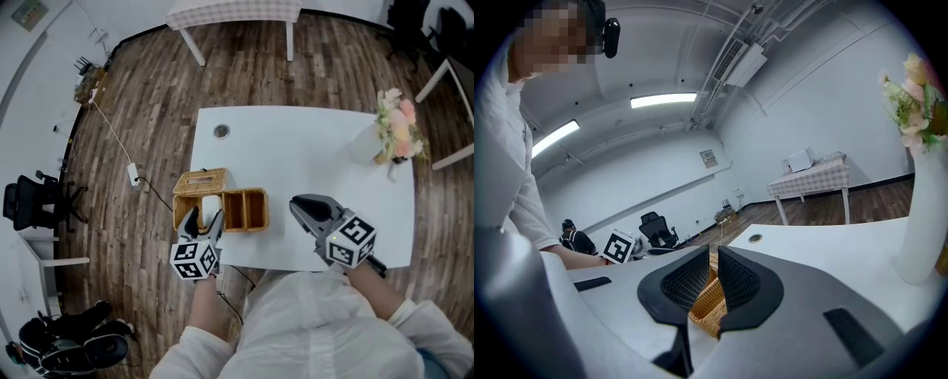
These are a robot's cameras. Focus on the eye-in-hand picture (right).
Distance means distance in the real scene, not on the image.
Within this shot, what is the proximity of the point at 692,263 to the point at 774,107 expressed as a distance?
9.127 feet

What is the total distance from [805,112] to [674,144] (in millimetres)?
3145

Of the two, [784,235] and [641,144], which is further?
[641,144]

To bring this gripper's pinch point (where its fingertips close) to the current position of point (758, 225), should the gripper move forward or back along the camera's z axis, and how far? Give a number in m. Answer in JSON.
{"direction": "forward", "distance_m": 0.454}

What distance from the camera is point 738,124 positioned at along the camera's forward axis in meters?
2.763

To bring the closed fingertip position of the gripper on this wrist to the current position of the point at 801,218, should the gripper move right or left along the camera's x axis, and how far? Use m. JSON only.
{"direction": "right", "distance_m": 1.434}

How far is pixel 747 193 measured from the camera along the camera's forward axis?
11.332 ft

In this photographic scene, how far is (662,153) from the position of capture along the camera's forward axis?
278.1cm

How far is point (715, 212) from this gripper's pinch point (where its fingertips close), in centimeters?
314.4

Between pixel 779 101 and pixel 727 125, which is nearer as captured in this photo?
pixel 779 101

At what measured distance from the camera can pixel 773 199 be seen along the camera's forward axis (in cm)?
273.5

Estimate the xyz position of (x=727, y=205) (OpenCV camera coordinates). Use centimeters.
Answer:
(43.7, 46.4, 324.8)

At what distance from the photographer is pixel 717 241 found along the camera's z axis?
2.237 meters

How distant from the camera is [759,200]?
3.152 metres

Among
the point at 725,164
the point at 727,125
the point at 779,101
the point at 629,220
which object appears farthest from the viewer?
the point at 725,164

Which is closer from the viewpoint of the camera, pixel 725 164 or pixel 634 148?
pixel 634 148

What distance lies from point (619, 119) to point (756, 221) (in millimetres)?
3750

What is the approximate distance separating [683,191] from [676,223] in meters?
0.832

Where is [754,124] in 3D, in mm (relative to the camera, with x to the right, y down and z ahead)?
(1000, -1567, 2384)

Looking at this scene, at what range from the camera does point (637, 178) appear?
2.454 metres

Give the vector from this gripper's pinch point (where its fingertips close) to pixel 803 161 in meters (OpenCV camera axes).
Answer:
(1.238, -0.434, 1.151)

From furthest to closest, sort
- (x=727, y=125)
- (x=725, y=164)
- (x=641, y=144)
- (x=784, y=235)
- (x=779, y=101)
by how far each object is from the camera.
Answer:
(x=725, y=164) > (x=727, y=125) > (x=641, y=144) > (x=779, y=101) > (x=784, y=235)

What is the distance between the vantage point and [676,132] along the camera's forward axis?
301.8 cm

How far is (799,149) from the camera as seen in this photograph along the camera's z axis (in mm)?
1760

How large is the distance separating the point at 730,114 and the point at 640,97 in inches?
92.03

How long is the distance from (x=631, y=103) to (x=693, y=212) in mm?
2714

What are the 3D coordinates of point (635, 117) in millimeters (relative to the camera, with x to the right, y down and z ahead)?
(-1770, -1668, 2008)
